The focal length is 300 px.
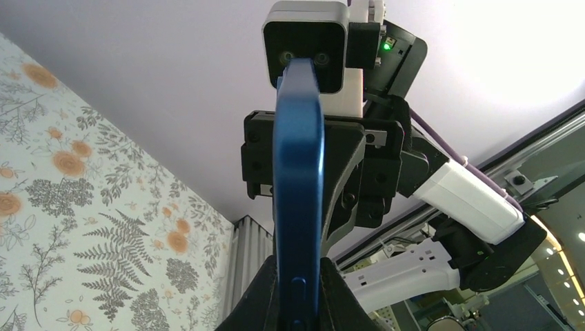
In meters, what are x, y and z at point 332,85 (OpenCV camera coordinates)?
(0.021, -0.043, 0.161)

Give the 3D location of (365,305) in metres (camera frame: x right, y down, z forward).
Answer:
(0.102, 0.201, 0.423)

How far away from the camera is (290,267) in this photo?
2.49 inches

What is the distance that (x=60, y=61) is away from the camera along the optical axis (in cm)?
52.5

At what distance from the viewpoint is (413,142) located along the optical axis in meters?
0.274

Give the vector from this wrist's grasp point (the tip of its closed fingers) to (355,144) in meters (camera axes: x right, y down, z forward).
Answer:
(0.031, -0.045, 0.062)

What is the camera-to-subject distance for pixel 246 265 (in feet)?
1.998

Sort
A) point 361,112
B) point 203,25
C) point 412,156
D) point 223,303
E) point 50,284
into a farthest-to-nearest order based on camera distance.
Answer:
1. point 203,25
2. point 223,303
3. point 50,284
4. point 412,156
5. point 361,112

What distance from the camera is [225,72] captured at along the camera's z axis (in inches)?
22.84

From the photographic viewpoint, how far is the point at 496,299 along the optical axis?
308.4 centimetres

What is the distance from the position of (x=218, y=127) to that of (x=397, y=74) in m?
0.460

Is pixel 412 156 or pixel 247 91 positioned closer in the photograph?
pixel 412 156

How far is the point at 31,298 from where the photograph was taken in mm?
288

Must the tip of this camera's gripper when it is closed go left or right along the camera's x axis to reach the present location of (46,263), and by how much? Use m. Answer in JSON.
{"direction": "left", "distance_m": 0.267}

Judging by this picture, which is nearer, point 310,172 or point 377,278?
point 310,172

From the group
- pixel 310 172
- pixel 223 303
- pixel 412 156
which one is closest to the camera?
pixel 310 172

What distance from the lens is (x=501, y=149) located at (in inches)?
28.95

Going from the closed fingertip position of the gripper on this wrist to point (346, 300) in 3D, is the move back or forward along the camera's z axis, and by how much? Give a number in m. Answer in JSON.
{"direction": "back", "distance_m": 0.031}

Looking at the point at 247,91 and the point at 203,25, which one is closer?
the point at 203,25

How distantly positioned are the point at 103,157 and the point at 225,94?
0.248m

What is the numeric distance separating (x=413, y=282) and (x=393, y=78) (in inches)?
11.92

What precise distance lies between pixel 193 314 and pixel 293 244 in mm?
448

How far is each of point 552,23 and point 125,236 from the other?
86.8 centimetres

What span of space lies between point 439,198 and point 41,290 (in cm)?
42.2

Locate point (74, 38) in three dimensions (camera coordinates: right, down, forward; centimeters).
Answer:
(-38.9, -22.2, 52.3)

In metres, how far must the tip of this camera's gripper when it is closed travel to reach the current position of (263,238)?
0.662

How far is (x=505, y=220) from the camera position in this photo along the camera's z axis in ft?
1.174
